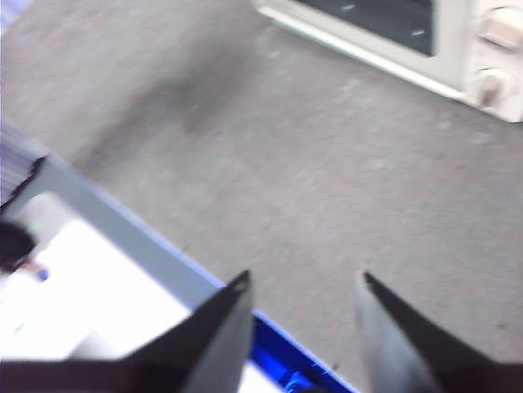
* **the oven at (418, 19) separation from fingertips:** 346 mm.
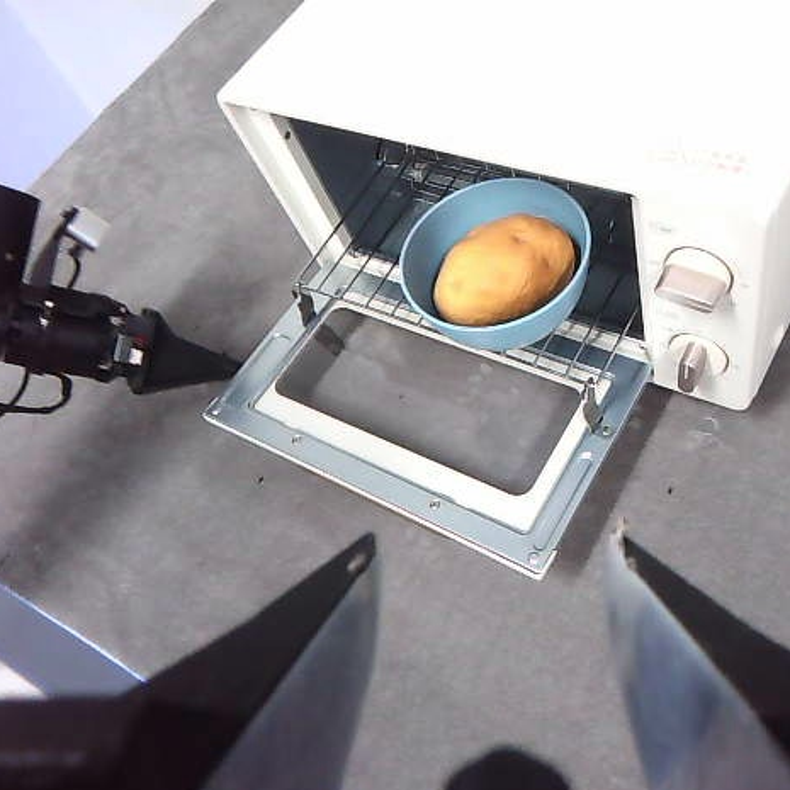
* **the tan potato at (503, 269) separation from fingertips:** 338 mm.
